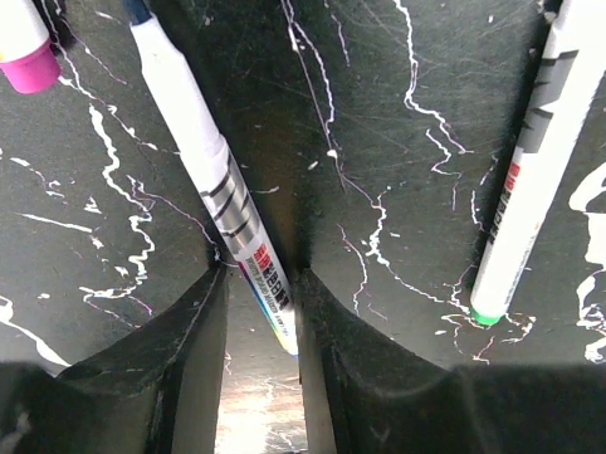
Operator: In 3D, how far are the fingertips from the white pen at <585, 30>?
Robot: The gap is 10.0 cm.
